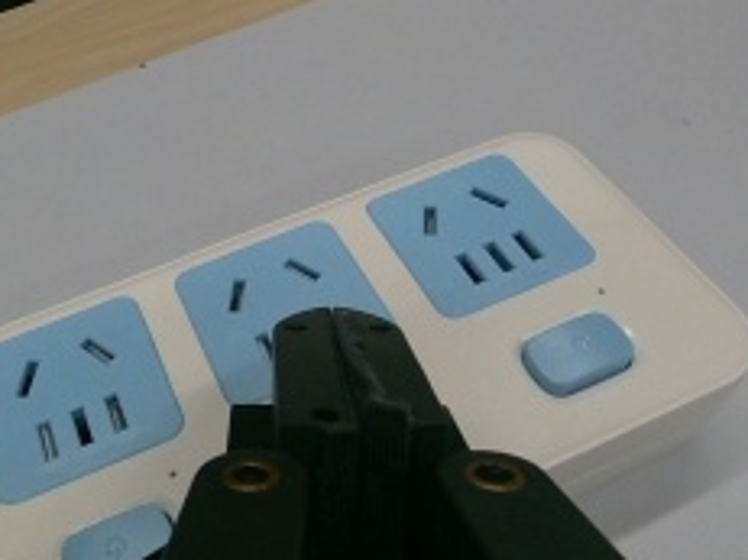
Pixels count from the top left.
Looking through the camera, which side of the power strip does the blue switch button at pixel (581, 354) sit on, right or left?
right
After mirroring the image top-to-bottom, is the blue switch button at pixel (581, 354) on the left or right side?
right
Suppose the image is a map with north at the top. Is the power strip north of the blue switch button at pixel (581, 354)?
no
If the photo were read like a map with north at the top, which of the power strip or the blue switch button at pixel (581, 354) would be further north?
the blue switch button
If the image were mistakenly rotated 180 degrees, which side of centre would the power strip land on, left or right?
right
